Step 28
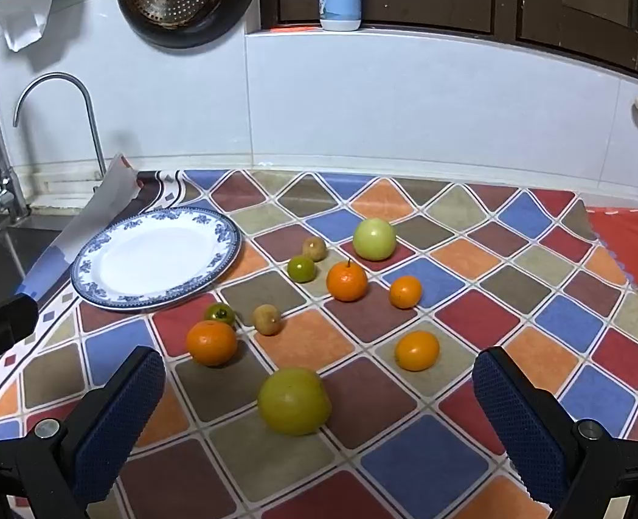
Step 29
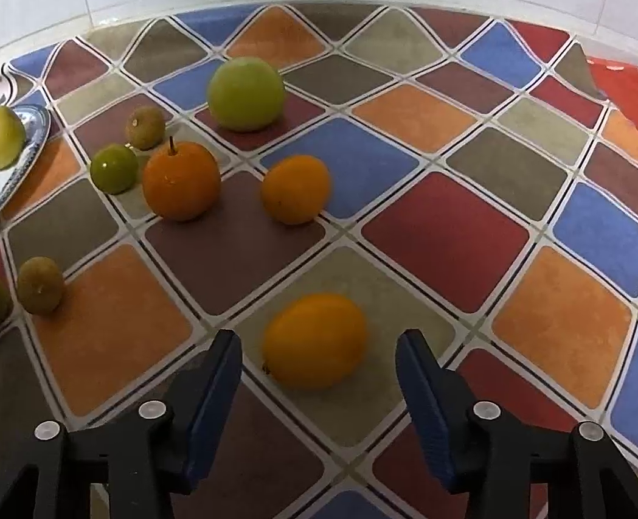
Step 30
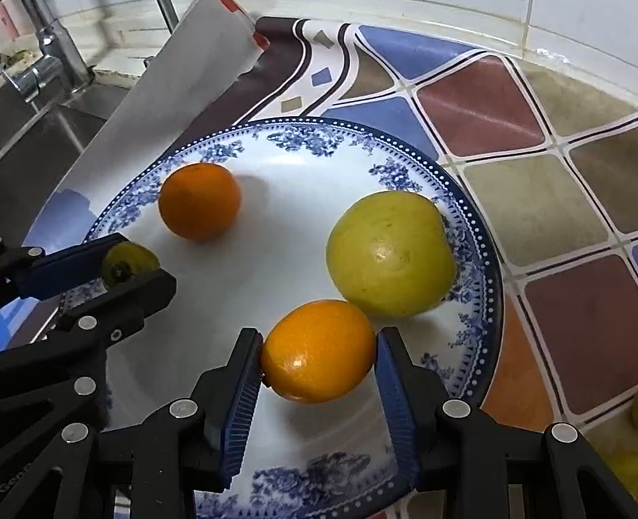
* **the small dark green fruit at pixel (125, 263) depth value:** 14.8cm
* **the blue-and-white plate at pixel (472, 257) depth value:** 15.5cm
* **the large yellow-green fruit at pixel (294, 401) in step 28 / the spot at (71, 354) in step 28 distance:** 23.4cm
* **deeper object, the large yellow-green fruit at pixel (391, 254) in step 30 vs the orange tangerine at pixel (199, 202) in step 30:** The orange tangerine
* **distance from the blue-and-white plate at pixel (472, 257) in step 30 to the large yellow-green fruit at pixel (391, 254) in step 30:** 5.1cm
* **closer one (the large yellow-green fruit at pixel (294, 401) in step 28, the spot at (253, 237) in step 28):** The large yellow-green fruit at pixel (294, 401) in step 28
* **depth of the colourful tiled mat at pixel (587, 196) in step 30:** 17.6cm
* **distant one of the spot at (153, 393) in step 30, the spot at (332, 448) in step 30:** The spot at (153, 393) in step 30
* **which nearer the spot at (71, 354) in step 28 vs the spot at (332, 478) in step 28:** The spot at (332, 478) in step 28
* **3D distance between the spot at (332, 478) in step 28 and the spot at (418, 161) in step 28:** 45.6cm
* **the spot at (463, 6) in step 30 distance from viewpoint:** 19.2cm
